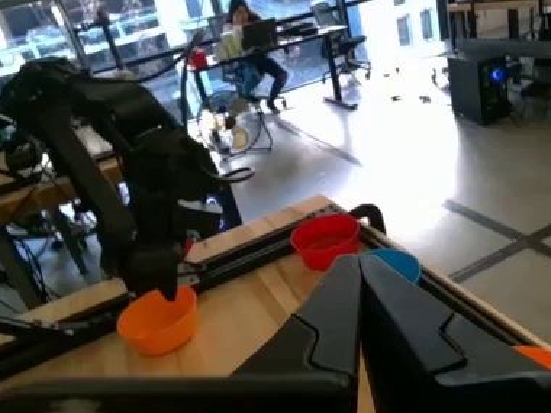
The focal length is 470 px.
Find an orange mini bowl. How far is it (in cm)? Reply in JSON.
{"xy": [155, 328], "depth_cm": 72.0}
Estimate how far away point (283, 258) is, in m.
0.847
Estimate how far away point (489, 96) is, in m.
3.606
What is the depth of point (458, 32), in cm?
404.6
